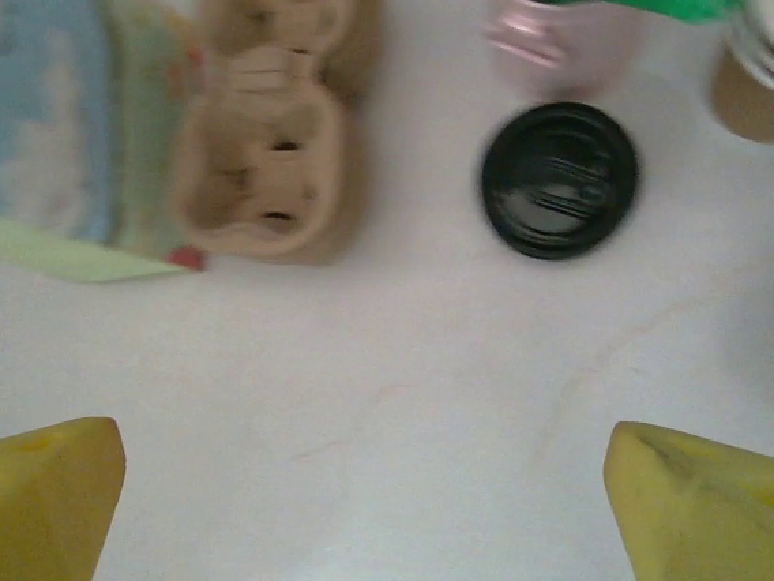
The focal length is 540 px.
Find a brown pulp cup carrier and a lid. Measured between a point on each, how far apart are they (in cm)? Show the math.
Brown pulp cup carrier: at (269, 168), depth ≈ 34.9 cm
Lid: at (559, 168), depth ≈ 32.4 cm
Difference in the image plane ≈ 18.0 cm
Depth difference = 34.9 - 32.4 = 2.5 cm
Straight-line distance = √(difference in the image plane² + depth difference²) = √(18.0² + 2.5²) = 18.2 cm
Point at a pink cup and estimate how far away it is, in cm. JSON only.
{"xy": [559, 52], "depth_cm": 28.2}
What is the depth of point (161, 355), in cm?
42.3
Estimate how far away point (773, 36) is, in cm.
21.9
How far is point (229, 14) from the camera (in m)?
0.341
